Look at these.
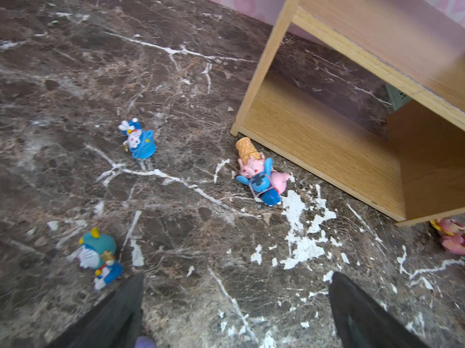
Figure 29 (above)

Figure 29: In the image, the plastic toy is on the left.
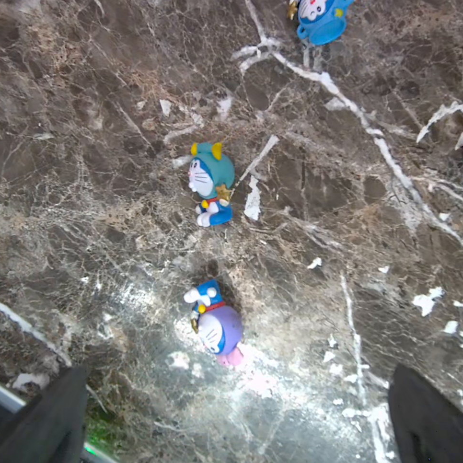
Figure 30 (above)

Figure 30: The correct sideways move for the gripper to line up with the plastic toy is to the right.
